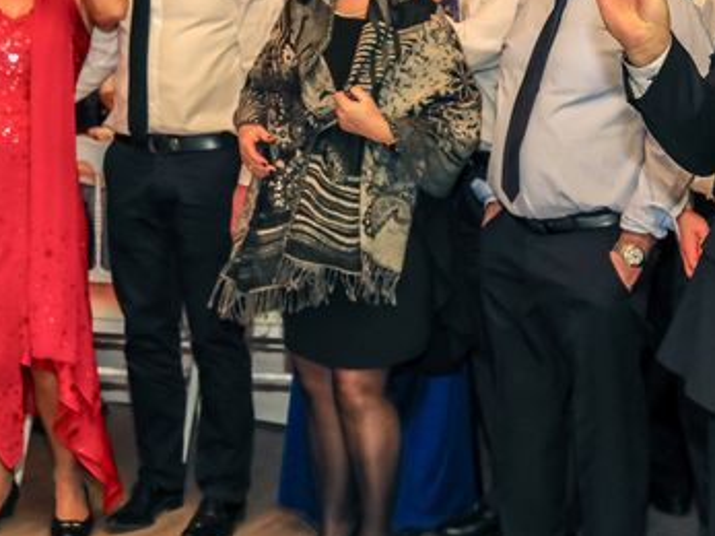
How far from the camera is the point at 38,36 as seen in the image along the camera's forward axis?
404 centimetres

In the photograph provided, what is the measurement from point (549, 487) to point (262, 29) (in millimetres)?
1385

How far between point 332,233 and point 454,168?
0.98ft

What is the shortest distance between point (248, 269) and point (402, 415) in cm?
71

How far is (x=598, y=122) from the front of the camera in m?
3.39

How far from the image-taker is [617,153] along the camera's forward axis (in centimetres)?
338

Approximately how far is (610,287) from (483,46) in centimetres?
71

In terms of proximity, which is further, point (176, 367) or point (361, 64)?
point (176, 367)

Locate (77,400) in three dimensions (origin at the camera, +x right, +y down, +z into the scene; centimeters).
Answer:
(-68, 32, 417)

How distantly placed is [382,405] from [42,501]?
1176 millimetres

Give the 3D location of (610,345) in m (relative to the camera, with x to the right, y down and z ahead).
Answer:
(0.52, 0.16, 3.47)

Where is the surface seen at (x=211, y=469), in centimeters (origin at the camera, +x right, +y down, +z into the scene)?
(-37, 50, 431)

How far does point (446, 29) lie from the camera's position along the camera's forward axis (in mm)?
3698

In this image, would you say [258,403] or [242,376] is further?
[258,403]

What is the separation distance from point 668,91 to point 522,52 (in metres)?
1.18

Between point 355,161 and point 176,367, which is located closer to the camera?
point 355,161

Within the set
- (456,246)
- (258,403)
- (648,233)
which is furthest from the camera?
(258,403)

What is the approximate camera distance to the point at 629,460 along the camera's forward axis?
11.6 feet

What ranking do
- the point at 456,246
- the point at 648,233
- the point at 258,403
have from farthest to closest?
the point at 258,403, the point at 456,246, the point at 648,233

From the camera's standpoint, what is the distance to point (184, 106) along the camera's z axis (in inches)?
163

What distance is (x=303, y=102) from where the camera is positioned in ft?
12.1

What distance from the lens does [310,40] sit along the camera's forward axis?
3719mm

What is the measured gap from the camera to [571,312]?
3.48 metres
